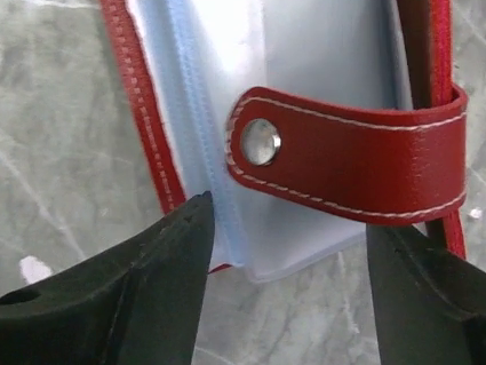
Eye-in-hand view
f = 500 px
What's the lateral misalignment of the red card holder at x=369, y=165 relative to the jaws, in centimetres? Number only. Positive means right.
+1.9

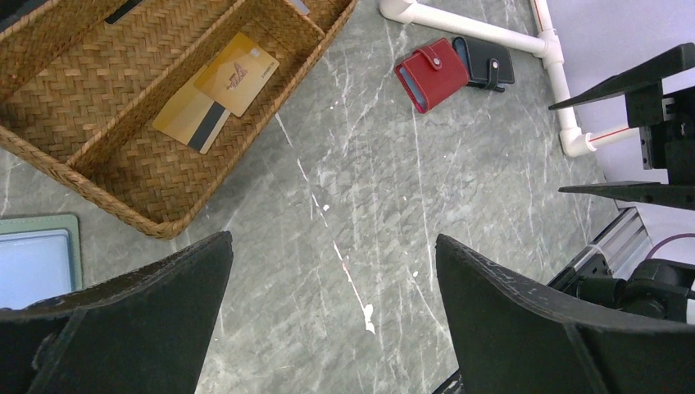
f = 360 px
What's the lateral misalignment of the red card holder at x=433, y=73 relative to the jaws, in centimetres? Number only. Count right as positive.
+12.2

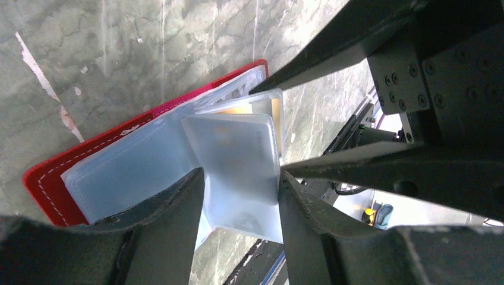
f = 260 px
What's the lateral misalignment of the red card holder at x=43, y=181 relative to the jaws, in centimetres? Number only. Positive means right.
-7.5

